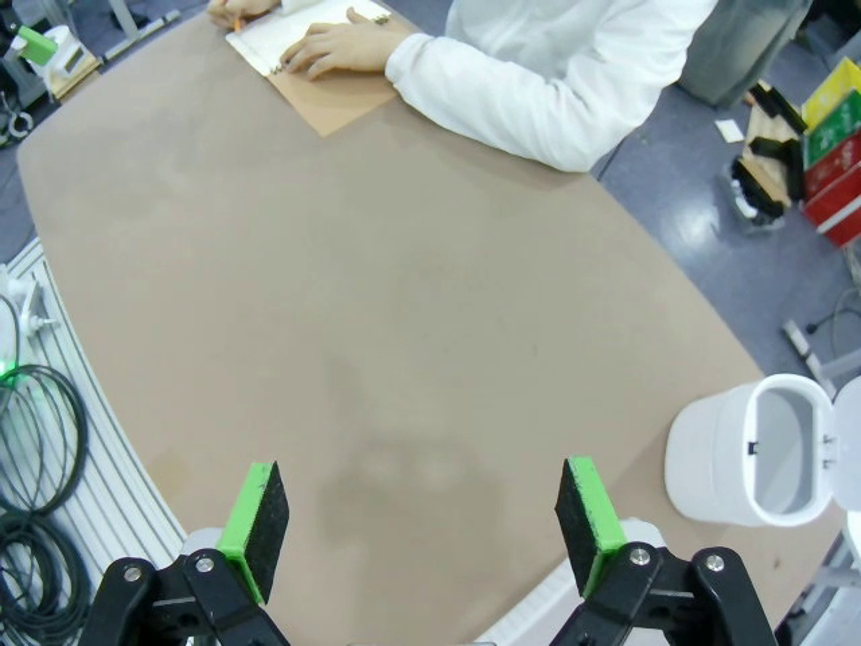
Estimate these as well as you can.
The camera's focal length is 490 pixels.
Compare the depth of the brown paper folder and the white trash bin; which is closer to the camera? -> The white trash bin is nearer the lens.
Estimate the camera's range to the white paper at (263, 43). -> 0.578 m from the camera.
